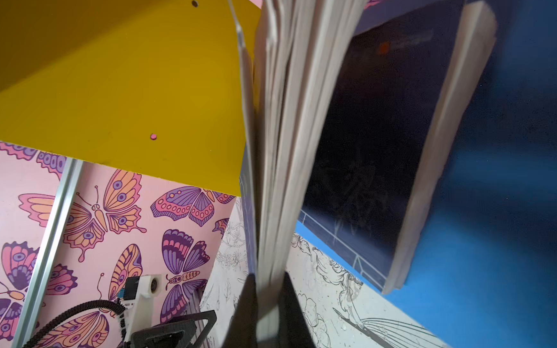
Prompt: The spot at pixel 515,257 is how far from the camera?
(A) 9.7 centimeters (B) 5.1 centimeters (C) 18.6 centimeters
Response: (A) 9.7 centimeters

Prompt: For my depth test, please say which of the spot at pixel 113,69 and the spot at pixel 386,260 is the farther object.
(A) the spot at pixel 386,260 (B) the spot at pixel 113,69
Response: (B) the spot at pixel 113,69

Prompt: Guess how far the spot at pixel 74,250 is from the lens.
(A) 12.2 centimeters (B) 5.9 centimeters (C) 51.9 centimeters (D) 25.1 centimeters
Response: (C) 51.9 centimeters

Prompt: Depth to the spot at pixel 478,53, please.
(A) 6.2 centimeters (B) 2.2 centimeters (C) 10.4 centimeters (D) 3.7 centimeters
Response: (C) 10.4 centimeters

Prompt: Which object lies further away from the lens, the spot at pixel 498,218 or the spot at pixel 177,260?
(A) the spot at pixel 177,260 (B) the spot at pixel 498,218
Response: (A) the spot at pixel 177,260

